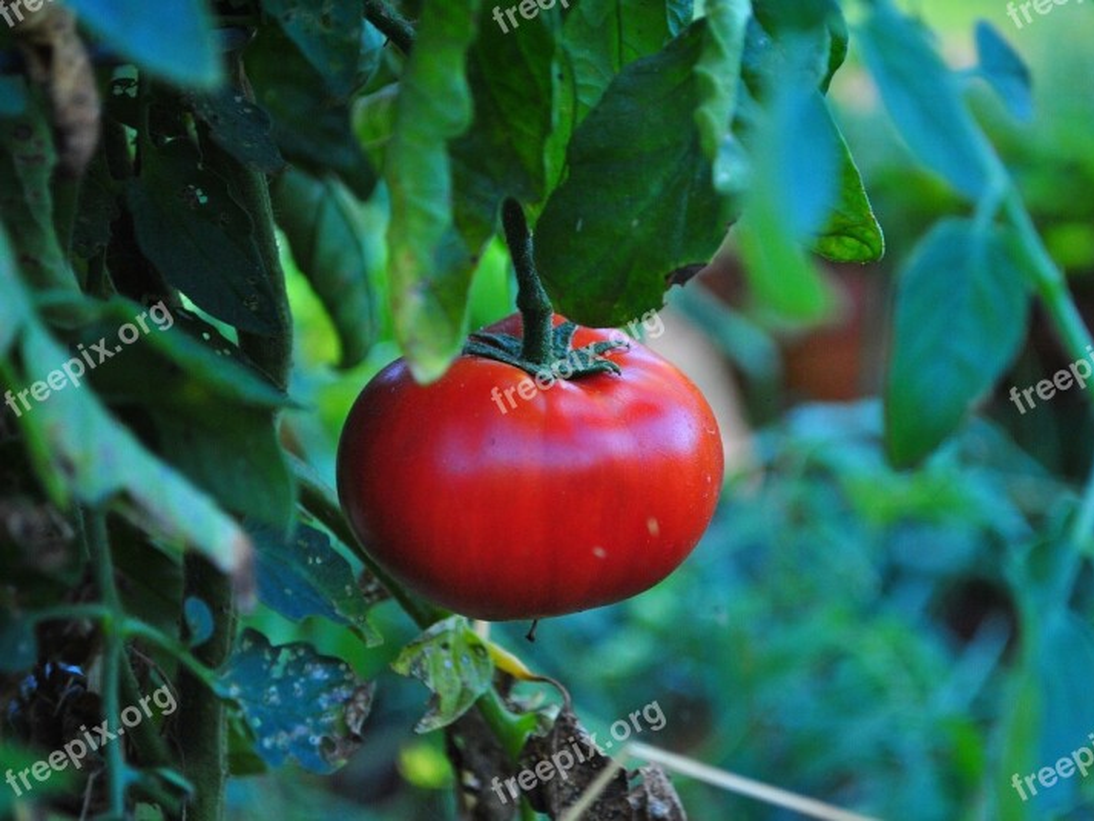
(1) For this image, determine the depth of the plant stem located at (528, 287).
1: 45.8 centimetres 2: 25.9 centimetres
Solution: 1
(2) Report the point-to-point distance between the plant stem located at (528, 287) and the tomato located at (531, 481).
1: 9.5 centimetres 2: 4.5 centimetres 3: 19.7 centimetres
Solution: 2
(3) Distance between the point at (527, 568) and the point at (536, 358) please
1: 2.7 centimetres 2: 5.2 centimetres 3: 1.4 centimetres 4: 0.7 centimetres
Solution: 2
(4) how far away is the green leaf located at (632, 194) from the camera in this shot
1: 153.4 centimetres 2: 78.4 centimetres 3: 40.1 centimetres 4: 20.5 centimetres
Solution: 3
